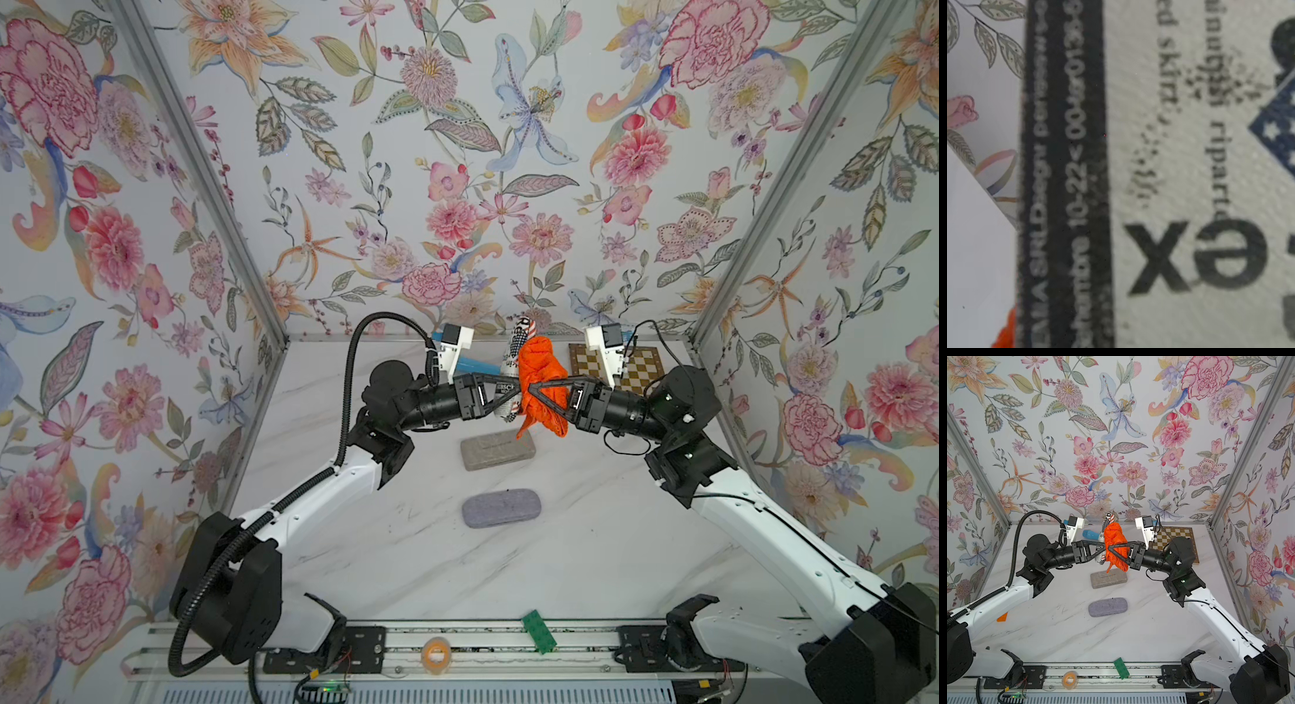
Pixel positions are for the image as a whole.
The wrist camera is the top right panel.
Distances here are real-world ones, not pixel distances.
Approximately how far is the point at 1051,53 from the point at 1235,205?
0.033 meters

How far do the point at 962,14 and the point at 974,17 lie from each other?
19mm

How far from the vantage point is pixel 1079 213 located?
6.2 centimetres

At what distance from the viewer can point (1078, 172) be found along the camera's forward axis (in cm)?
6.2

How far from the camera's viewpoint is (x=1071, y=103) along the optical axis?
6.3 cm

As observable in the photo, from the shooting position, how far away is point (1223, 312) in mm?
61

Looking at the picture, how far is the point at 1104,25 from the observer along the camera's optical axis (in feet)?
0.203

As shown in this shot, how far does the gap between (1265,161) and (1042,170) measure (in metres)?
0.032

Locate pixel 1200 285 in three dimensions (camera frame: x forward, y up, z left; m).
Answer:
(0.061, -0.015, -0.011)

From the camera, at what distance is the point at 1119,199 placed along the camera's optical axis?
6.2 cm

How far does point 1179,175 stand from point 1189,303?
0.66 inches

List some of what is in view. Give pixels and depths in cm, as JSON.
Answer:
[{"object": "flag-and-newsprint eyeglass case", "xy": [1187, 172], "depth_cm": 6.1}]

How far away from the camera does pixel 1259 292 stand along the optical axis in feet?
0.201

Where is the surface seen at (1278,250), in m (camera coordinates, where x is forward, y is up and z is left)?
(0.061, -0.010, -0.023)

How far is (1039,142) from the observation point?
0.210ft
